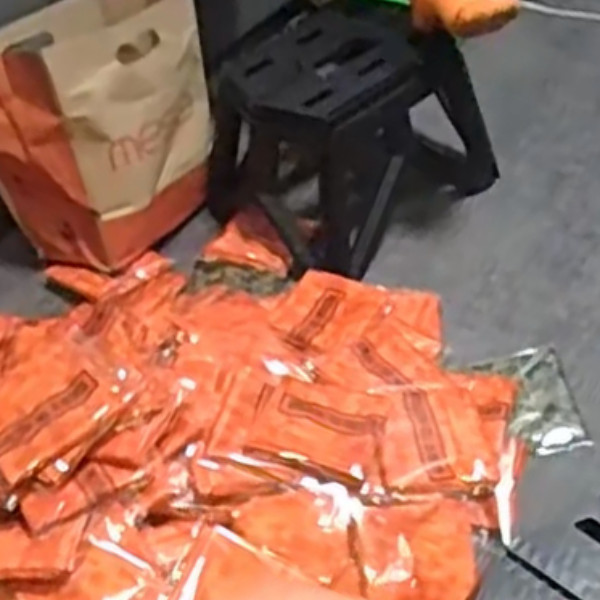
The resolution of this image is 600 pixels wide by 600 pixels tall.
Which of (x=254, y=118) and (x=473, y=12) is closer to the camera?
(x=473, y=12)

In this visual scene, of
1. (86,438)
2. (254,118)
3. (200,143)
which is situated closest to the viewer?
(86,438)

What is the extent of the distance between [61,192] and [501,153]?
2.025 ft

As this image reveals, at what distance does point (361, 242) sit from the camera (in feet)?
4.040

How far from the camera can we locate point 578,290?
1.180m

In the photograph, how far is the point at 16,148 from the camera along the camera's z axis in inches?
48.42

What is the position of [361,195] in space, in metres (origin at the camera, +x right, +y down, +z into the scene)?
(0.078, -0.132, 1.213)

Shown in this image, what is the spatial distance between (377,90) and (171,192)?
31.0cm

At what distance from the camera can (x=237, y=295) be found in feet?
3.881

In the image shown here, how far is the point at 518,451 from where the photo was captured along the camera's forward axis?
3.278 ft

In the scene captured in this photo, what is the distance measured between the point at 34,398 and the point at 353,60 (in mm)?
603

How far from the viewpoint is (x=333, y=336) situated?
110.7cm

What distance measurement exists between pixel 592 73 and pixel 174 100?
68.4 centimetres

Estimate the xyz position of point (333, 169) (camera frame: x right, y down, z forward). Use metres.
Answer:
(0.042, -0.159, 1.176)

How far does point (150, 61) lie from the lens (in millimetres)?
1214

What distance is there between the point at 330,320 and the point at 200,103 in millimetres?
377

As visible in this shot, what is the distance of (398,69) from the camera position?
3.880 ft

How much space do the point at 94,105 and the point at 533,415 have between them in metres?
0.633

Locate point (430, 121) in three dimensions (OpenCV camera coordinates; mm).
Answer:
(196, -268, 1440)

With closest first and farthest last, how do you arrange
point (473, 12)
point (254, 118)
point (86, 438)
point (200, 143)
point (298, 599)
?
point (298, 599) < point (86, 438) < point (473, 12) < point (254, 118) < point (200, 143)

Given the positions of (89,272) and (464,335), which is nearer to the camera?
(464,335)

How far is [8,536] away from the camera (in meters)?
0.870

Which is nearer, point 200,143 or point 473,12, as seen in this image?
point 473,12
